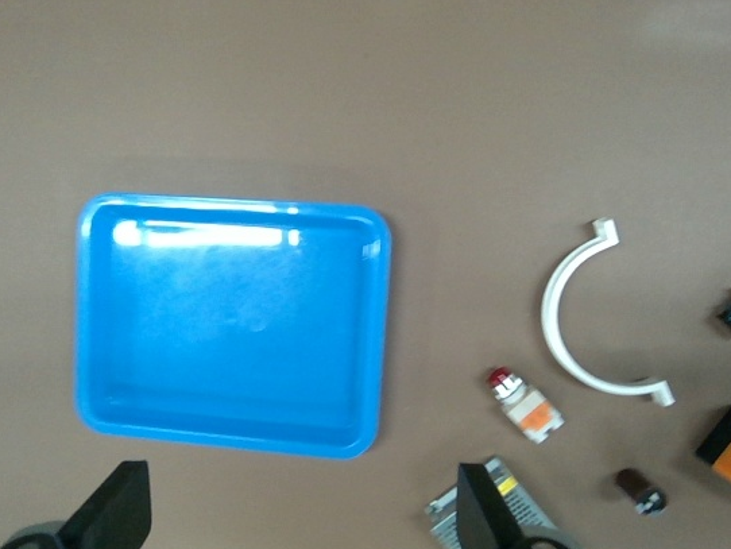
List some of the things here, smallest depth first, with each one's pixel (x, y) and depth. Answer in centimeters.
- small black cylinder: [649, 499]; 50.6 cm
- white curved handle: [606, 238]; 51.9 cm
- blue plastic tray: [242, 324]; 58.0 cm

